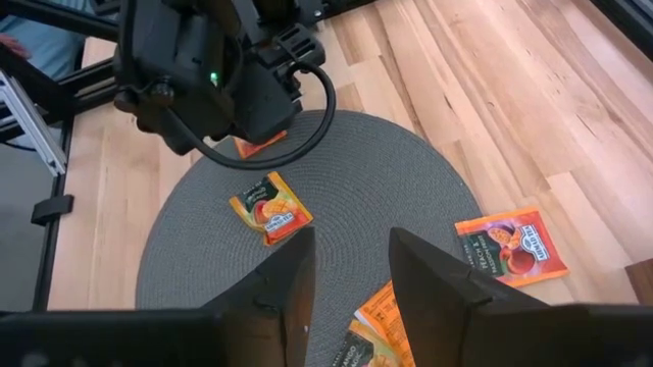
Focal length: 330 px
<question>Which sideways nudge to the grey disc is the risky one with the orange tea packet at (268, 207) nearby, right or left from the camera's view?</question>
<answer>Left.</answer>
<question>In a horizontally flipped copy of this photo, which side would the orange tea packet at (268, 207) be on compared with the grey disc, left or right?</question>
<answer>Right.</answer>
